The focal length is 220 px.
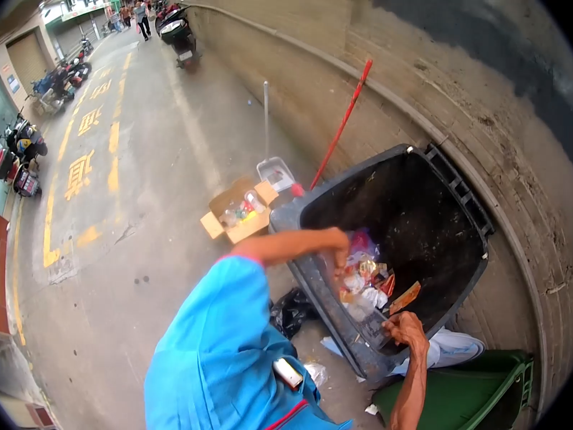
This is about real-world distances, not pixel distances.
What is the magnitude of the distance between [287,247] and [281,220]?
18.3 cm

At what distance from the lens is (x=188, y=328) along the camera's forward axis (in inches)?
7.24

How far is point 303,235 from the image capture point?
0.466 metres

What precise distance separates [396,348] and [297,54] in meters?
1.669

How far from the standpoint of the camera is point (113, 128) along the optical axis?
1.982 meters

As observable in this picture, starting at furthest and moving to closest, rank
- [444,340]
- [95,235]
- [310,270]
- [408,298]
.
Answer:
1. [95,235]
2. [408,298]
3. [444,340]
4. [310,270]

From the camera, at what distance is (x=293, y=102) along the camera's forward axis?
1.617 meters

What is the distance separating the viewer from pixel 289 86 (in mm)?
1529

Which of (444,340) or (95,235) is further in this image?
(95,235)

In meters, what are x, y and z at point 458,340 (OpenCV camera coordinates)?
(0.743, 0.537, 0.608)

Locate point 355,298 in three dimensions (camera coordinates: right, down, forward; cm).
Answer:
(35.5, 42.8, 103.1)

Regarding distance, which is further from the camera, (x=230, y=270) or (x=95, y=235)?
(x=95, y=235)

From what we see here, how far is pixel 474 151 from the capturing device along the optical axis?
540 millimetres

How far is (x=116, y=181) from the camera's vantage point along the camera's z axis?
1.646m

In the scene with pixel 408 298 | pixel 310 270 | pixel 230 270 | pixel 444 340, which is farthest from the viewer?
pixel 408 298

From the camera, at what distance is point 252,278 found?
0.300m

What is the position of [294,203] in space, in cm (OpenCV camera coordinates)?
(2.3, -3.3, 63.5)

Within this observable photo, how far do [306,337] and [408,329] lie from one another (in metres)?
1.006

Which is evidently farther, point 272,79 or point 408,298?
point 272,79

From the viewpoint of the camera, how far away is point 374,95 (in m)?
0.883

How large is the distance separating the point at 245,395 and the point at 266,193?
1.323 metres

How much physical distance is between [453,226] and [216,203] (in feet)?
4.416

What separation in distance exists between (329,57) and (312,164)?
2.841 feet
